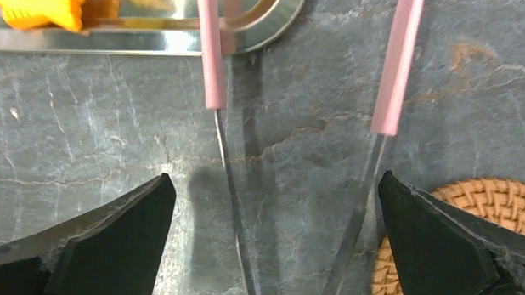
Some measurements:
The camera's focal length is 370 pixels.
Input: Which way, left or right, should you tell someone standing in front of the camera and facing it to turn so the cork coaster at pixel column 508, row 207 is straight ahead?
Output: Left.
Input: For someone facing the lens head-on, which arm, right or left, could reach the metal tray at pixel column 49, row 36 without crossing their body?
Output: Right.
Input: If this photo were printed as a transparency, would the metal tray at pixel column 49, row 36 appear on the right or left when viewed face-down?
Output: Right.
